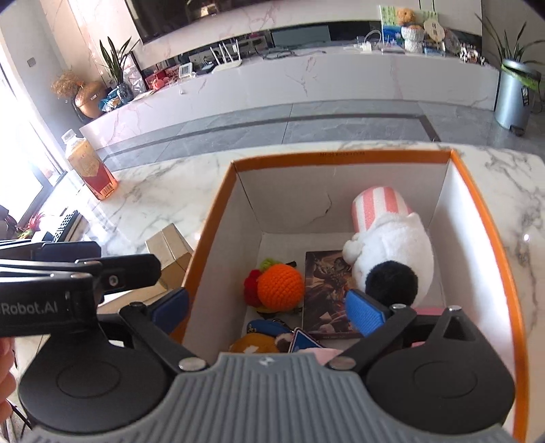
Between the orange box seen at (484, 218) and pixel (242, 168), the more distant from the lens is pixel (242, 168).
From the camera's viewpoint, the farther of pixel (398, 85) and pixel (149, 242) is pixel (398, 85).
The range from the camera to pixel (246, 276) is 25.4 centimeters.
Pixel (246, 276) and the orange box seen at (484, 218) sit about 22.1 centimeters from each other.
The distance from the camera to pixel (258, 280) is 21.6 centimeters.
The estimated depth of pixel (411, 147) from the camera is 36.2 centimeters.
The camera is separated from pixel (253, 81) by 139.7 centimeters.
